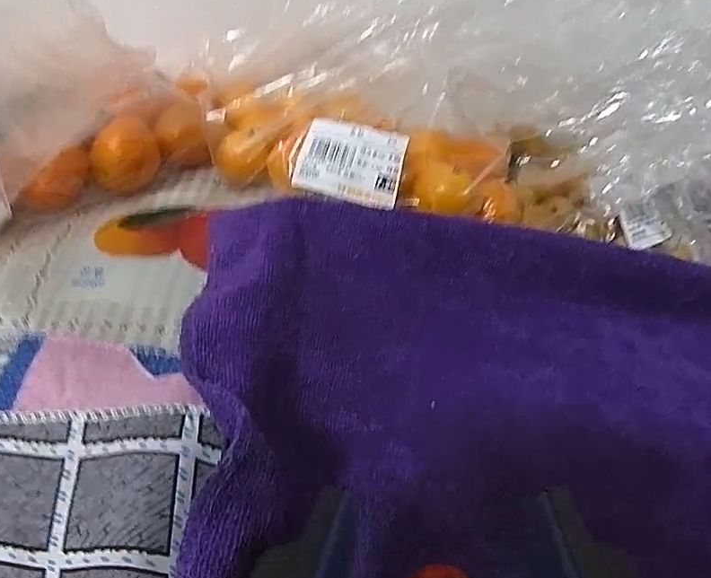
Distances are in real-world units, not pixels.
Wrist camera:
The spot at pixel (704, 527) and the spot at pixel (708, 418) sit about 0.059 m from each other.
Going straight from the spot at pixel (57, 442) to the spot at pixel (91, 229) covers 0.120 m.
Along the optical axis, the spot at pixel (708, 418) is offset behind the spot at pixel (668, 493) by 0.031 m.
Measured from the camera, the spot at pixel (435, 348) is 0.207 m away.
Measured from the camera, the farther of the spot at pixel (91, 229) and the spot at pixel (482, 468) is the spot at pixel (91, 229).
